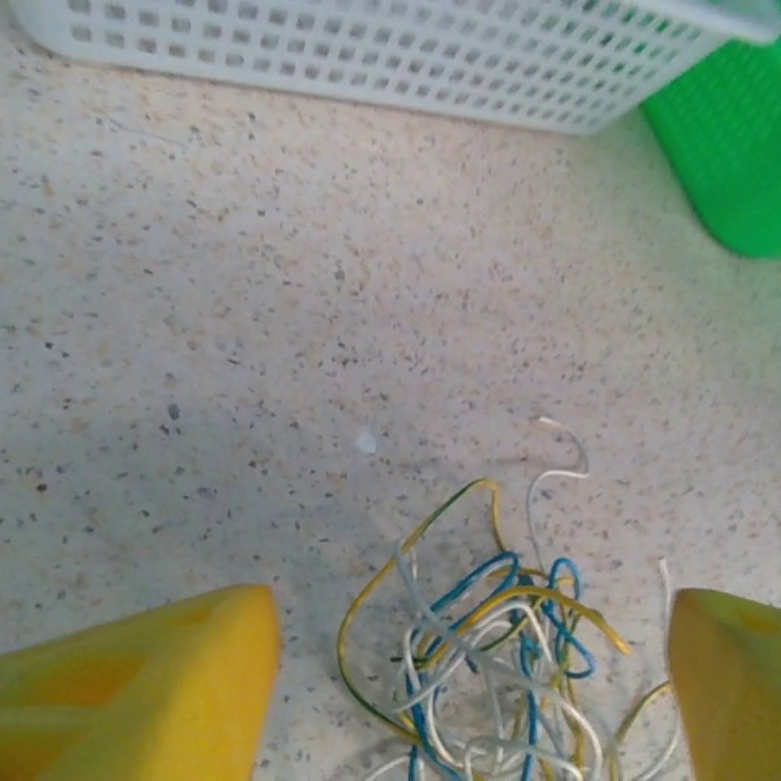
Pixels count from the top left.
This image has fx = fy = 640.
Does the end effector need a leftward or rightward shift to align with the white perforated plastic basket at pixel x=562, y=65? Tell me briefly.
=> Looks like right.
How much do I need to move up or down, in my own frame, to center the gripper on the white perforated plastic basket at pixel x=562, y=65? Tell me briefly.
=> 0.074 metres up in the wrist view.
